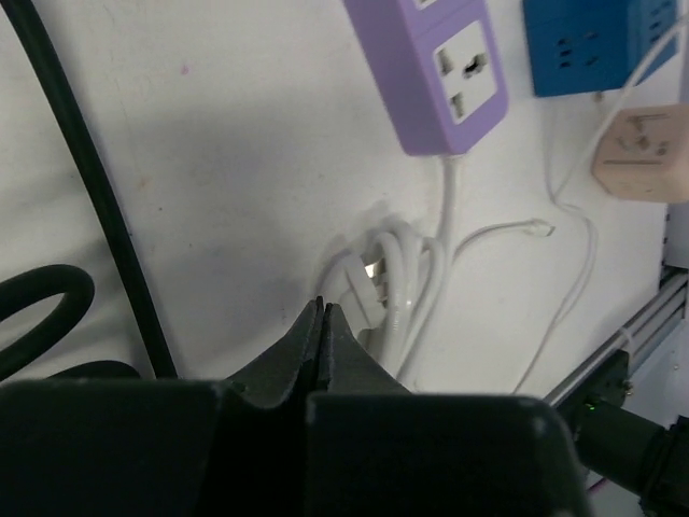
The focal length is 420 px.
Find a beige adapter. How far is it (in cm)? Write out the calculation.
Location: (646, 151)
Endpoints: (640, 108), (640, 200)
Size in pixels = 200 − 108 = 92 px
Real size ≈ 7.2 cm
Depth = focal length × real size / size in pixels = 420 × 7.2 / 92 = 32.9 cm
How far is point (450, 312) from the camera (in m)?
0.261
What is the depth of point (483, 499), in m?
0.029
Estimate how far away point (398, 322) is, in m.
0.187
